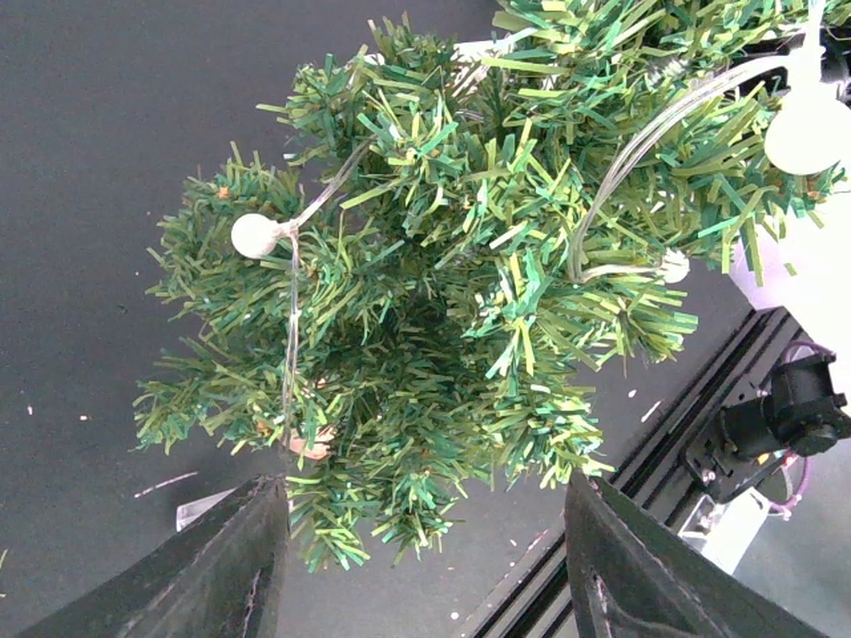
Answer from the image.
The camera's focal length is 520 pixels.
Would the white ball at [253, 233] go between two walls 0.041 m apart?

Yes.

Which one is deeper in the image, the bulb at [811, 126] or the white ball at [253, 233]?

The white ball is further away.

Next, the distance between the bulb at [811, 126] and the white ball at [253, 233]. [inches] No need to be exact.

About 6 in apart.

